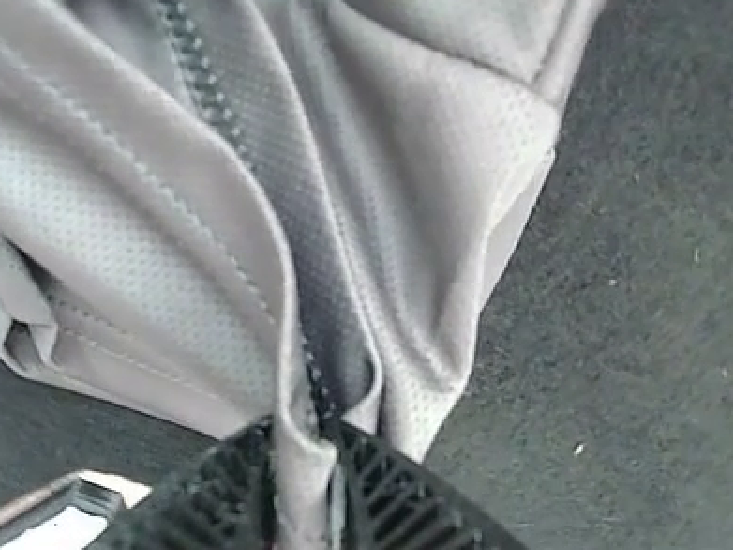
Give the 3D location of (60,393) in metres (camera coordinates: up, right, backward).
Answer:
(-0.029, -0.076, -0.210)

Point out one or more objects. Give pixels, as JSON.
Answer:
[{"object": "grey shirt", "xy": [317, 164]}]

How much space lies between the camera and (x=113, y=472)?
0.722 feet

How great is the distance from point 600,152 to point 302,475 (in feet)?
0.31

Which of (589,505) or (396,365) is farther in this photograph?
(589,505)

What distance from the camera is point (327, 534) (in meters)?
0.12

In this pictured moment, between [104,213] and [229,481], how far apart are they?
54 millimetres

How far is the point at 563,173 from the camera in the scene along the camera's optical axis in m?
0.18

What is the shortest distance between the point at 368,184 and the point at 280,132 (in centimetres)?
1.8

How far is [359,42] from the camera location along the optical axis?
14.4cm

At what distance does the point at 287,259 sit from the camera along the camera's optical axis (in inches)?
5.46

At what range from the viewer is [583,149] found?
0.571 feet

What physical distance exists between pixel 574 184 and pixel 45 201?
103 millimetres

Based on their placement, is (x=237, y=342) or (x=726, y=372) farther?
(x=726, y=372)

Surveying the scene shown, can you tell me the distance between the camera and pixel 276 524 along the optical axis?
121 millimetres

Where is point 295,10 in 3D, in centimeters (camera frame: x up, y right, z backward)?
(4.5, -1.2, -14.7)

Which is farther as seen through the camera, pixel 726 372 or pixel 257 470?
pixel 726 372

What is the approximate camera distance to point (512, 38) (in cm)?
14.4
